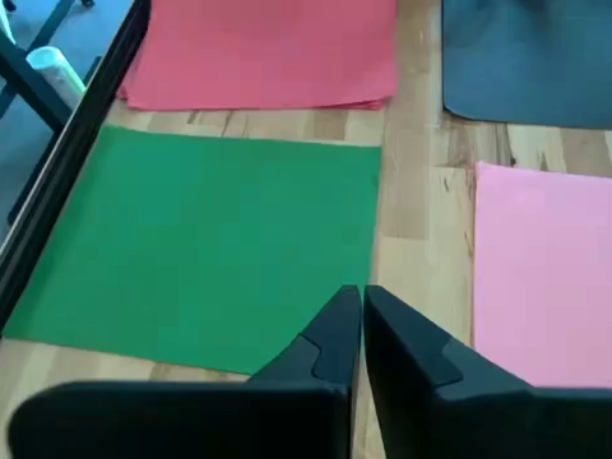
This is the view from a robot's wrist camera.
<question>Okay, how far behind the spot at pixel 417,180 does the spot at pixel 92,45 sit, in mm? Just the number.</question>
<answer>1259</answer>
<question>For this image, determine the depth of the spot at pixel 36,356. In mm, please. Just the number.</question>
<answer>353</answer>
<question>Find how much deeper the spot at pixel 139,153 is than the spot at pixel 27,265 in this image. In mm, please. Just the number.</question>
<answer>60</answer>
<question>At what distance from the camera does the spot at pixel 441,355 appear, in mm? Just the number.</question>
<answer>66</answer>
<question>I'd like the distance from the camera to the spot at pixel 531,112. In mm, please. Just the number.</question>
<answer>427</answer>
